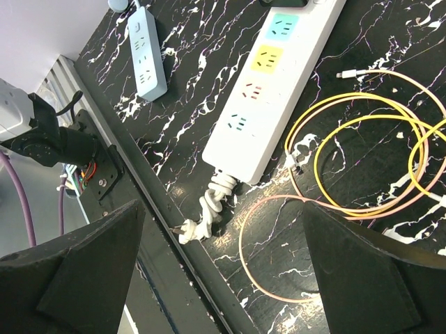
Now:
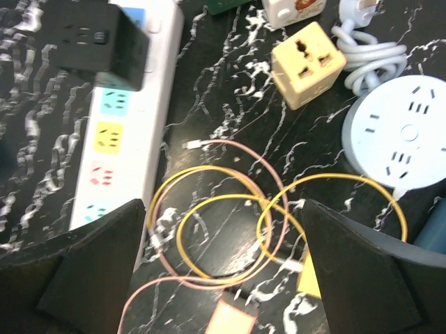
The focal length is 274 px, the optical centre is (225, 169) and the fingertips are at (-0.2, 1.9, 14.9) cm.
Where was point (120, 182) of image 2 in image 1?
[266, 98]
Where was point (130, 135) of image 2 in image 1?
[287, 58]
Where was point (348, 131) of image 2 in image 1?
out of view
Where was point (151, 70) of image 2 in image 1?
[322, 2]
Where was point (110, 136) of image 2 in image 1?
[268, 58]
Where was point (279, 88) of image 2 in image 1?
out of view
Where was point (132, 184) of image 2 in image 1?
[276, 101]
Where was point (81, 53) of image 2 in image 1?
out of view
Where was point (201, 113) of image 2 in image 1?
[363, 45]
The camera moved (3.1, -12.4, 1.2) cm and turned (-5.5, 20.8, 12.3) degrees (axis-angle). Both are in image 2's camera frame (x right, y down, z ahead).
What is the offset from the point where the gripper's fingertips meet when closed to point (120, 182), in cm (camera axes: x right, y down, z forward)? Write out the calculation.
Match in image 1: (266, 98)
Lens distortion: small
Without the rotation = (266, 98) rotated by (5.5, -20.8, -12.3) degrees = (146, 71)
Parallax in y = 71 − 182 = -111 px
Pixels from centre = 71 − 169 = -98 px
Depth = (focal length × move down − pixels from centre × move ahead) / parallax = (274 × (-12.4) − (-98) × 1.2) / (-111) = (-3397.6 − (-117.6)) / (-111) = -3280 / (-111) = 29.5 cm
Right of the camera = (x − centre x) × depth / focal length = (120 − 225) × 29.5 / 274 = -11.3 cm
Down from the camera = (y − centre y) × depth / focal length = (182 − 169) × 29.5 / 274 = 1.4 cm
From the fingertips = (right, down, depth) − fingertips = (-11.3, 1.4, 29.5) − (-0.2, 1.9, 14.9) = (-11.1, -0.5, 14.6) cm
If I closed now, would that point be between the fingertips? no
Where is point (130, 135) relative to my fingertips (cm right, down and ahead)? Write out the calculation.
Match in image 1: (287, 58)
Lens distortion: small
Without the rotation = (287, 58) rotated by (5.5, -20.8, -12.3) degrees = (158, 26)
Parallax in y = 26 − 135 = -109 px
Pixels from centre = 26 − 169 = -143 px
Depth = (focal length × move down − pixels from centre × move ahead) / parallax = (274 × (-12.4) − (-143) × 1.2) / (-109) = (-3397.6 − (-171.6)) / (-109) = -3226 / (-109) = 29.6 cm
Right of the camera = (x − centre x) × depth / focal length = (130 − 225) × 29.6 / 274 = -10.3 cm
Down from the camera = (y − centre y) × depth / focal length = (135 − 169) × 29.6 / 274 = -3.7 cm
From the fingertips = (right, down, depth) − fingertips = (-10.3, -3.7, 29.6) − (-0.2, 1.9, 14.9) = (-10.1, -5.6, 14.7) cm
If I closed now, would that point be between the fingertips? no
